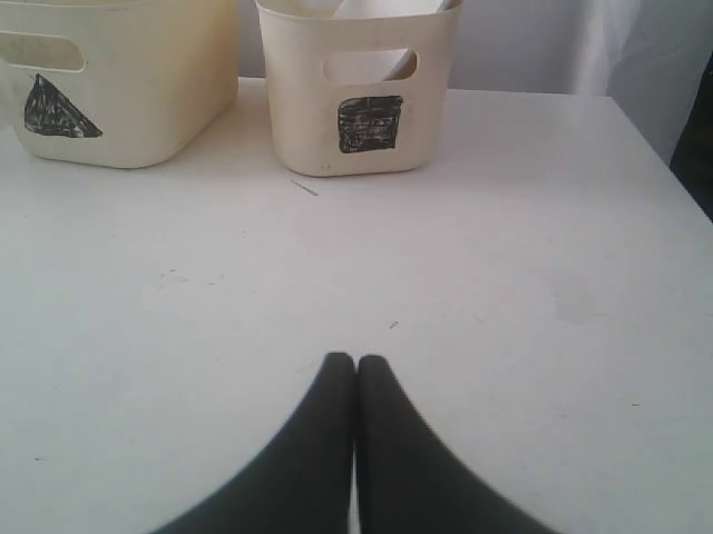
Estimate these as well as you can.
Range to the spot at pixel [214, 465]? 28.3 centimetres
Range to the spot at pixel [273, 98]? 47.9 centimetres
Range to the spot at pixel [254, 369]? 33.4 centimetres
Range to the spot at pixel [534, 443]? 29.4 centimetres
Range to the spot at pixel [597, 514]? 26.3 centimetres
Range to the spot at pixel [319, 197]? 50.3 centimetres
